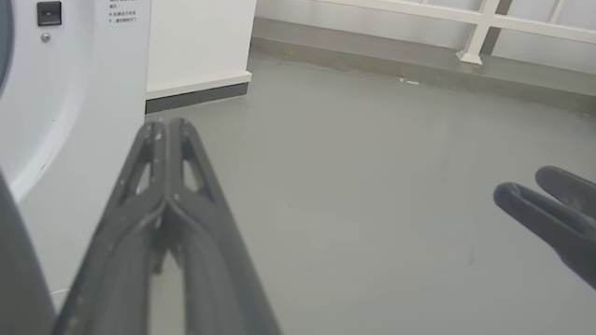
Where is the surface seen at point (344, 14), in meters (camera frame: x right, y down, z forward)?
(0.189, -0.627, 1.906)

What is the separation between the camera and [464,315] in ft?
2.878

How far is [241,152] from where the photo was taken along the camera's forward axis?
111.7 cm

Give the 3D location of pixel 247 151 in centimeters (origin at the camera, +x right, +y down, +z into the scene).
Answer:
(-12.4, -3.7, 113.0)

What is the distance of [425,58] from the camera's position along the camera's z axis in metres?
1.835

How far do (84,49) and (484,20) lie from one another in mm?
1718

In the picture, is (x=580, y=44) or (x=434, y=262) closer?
(x=434, y=262)

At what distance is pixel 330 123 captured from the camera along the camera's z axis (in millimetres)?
1339

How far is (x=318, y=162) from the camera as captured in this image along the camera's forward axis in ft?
3.808

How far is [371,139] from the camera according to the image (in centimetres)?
131.5

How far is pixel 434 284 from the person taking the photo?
0.918 m

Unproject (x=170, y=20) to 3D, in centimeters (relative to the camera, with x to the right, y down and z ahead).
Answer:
(-31.5, -37.0, 108.8)

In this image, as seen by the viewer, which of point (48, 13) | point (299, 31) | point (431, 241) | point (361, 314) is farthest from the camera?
point (299, 31)

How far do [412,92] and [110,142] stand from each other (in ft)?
4.357

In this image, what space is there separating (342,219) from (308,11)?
1183 mm

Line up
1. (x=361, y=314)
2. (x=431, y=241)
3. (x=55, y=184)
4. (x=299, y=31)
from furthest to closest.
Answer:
(x=299, y=31) → (x=431, y=241) → (x=361, y=314) → (x=55, y=184)

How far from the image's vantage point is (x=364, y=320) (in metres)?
0.810

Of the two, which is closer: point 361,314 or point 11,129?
point 11,129

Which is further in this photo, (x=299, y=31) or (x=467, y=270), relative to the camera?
(x=299, y=31)

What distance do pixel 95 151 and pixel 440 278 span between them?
2.281 feet

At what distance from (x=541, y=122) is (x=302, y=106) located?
30.24 inches

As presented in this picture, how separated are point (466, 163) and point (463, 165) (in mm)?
17

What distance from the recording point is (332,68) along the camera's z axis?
5.572ft
